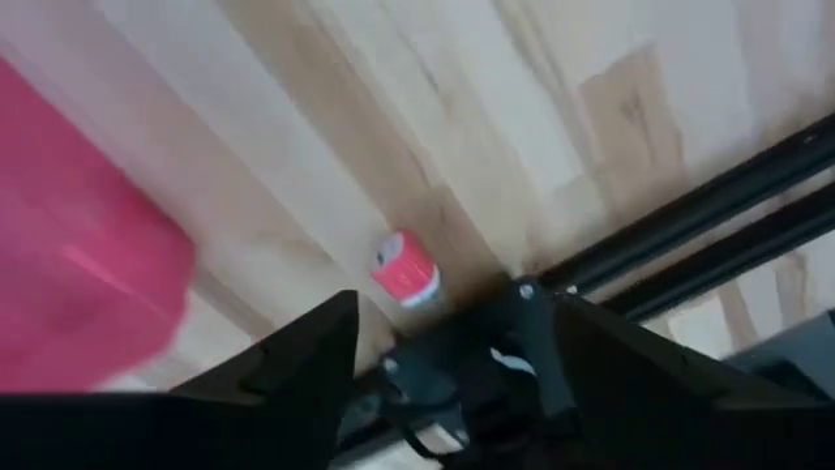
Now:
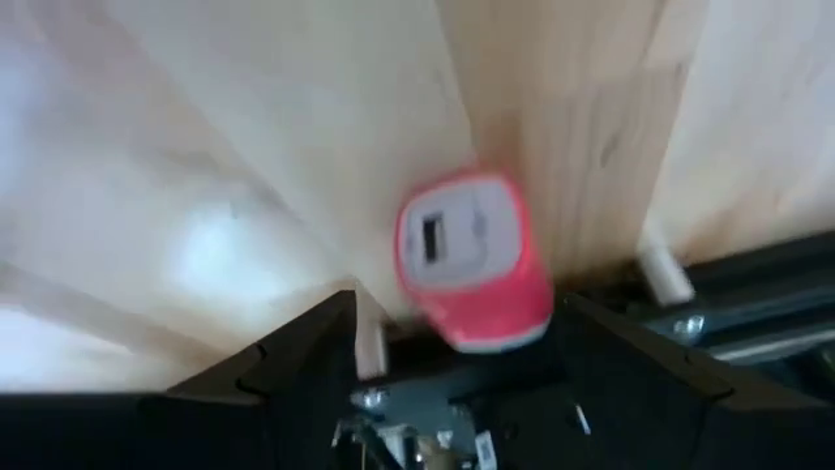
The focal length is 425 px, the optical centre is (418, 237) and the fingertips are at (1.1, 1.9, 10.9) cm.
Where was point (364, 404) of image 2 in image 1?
[385, 372]
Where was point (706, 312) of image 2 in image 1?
[533, 282]
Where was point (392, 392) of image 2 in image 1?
[397, 358]
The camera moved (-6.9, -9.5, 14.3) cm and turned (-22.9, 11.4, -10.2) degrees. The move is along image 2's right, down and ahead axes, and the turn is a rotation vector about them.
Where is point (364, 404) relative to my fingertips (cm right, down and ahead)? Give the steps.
Same point in image 1: (385, 372)
Lens distortion: small
With the camera's turn undone = (385, 372) rotated by (22.9, -11.4, 10.2) degrees = (291, 184)
Disparity in y = 184 - 404 = -220 px
Pixels from centre = 184 - 237 = -53 px
Depth = (focal length * move down - pixels from centre * move ahead) / disparity = (425 * (-9.5) - (-53) * 14.3) / (-220) = (-4037.5 - (-757.9)) / (-220) = -3279.6 / (-220) = 14.9 cm
Right of the camera = (x - centre x) * depth / focal length = (364 - 418) * 14.9 / 425 = -1.9 cm
Down from the camera = (y - centre y) * depth / focal length = (404 - 237) * 14.9 / 425 = 5.9 cm
From the fingertips = (right, down, depth) - fingertips = (-1.9, 5.9, 14.9) - (1.1, 1.9, 10.9) = (-3.0, 4.0, 4.0) cm
Is that point where the fingertips would close? no
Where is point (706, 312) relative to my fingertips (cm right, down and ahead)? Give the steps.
Same point in image 1: (533, 282)
Lens distortion: small
With the camera's turn undone = (533, 282) rotated by (22.9, -11.4, 10.2) degrees = (453, 122)
Disparity in x = 453 - 706 = -253 px
Pixels from centre = 453 - 418 = 35 px
Depth = (focal length * move right - pixels from centre * move ahead) / disparity = (425 * (-6.9) - 35 * 14.3) / (-253) = (-2932.5 - 500.5) / (-253) = -3433 / (-253) = 13.6 cm
Right of the camera = (x - centre x) * depth / focal length = (706 - 418) * 13.6 / 425 = 9.2 cm
Down from the camera = (y - centre y) * depth / focal length = (312 - 237) * 13.6 / 425 = 2.4 cm
From the fingertips = (right, down, depth) - fingertips = (9.2, 2.4, 13.6) - (1.1, 1.9, 10.9) = (8.1, 0.5, 2.7) cm
Is that point where the fingertips would close? no
